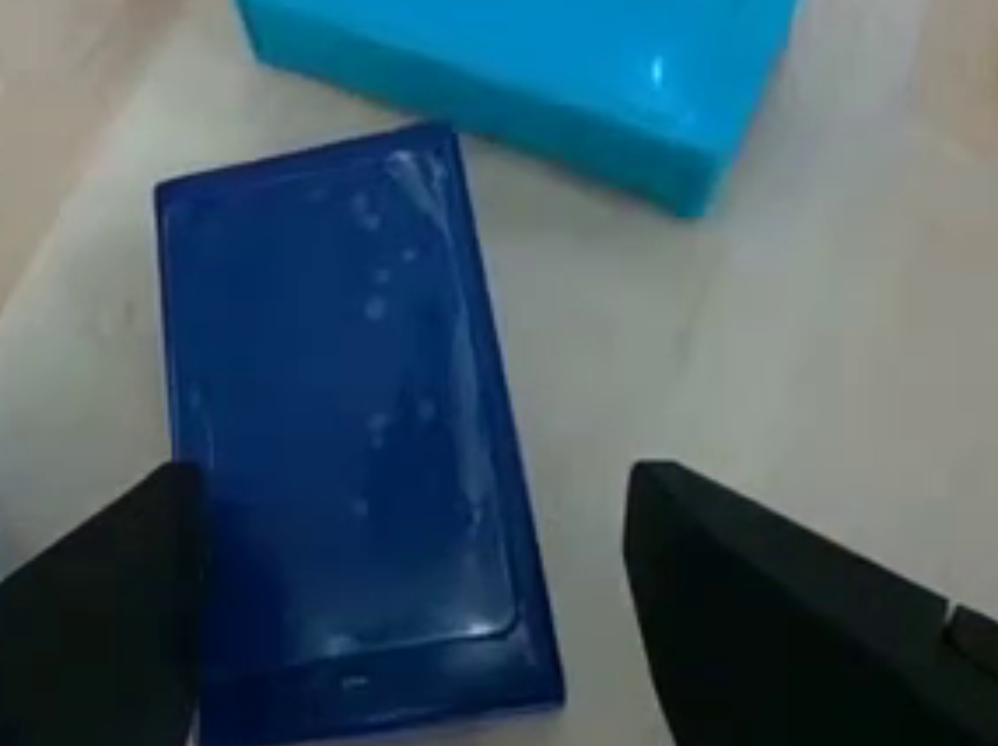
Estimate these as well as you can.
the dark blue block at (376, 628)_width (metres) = 0.029
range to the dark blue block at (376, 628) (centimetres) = 9.4
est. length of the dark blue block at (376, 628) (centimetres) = 5.4
